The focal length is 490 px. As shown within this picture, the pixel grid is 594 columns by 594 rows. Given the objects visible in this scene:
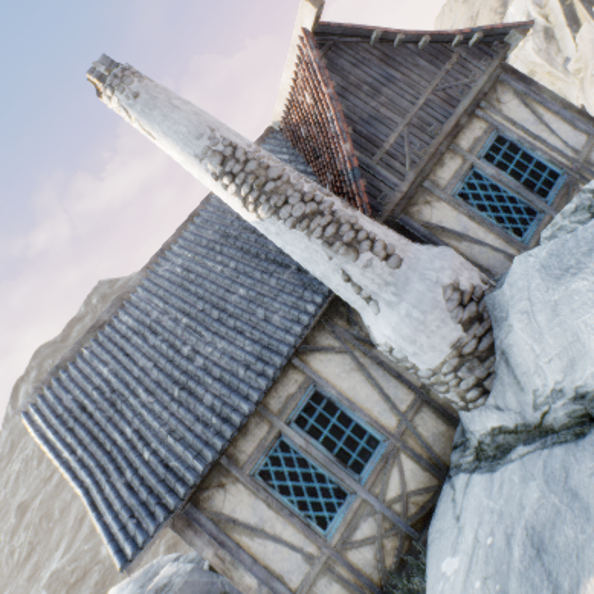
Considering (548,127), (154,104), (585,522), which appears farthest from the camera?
(548,127)

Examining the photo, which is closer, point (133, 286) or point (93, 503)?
point (93, 503)

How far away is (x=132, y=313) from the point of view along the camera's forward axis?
8931 millimetres

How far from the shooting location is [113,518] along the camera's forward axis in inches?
257

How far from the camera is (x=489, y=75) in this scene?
8368 mm

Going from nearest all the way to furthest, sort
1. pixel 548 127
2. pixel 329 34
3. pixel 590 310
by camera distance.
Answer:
pixel 590 310
pixel 329 34
pixel 548 127

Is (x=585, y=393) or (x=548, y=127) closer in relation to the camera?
(x=585, y=393)

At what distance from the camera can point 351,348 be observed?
7.77 meters

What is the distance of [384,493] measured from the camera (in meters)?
7.39

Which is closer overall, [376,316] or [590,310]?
[590,310]

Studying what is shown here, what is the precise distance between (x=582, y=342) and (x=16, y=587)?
6013cm

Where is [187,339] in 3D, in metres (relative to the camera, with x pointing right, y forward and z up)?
(-1.86, 8.04, -0.67)

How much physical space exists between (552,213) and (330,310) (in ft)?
12.4

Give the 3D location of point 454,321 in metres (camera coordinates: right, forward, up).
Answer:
(1.91, 6.53, -0.25)

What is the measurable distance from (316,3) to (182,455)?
695 centimetres

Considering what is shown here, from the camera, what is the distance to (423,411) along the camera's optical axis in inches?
306

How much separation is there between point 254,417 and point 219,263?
2869 millimetres

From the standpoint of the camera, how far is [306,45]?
307 inches

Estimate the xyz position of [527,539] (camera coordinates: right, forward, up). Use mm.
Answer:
(2074, 5183, -2194)

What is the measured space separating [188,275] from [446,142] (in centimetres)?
497

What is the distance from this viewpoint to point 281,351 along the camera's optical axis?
7164 mm

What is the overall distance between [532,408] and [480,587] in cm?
191

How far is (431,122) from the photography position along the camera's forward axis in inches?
315
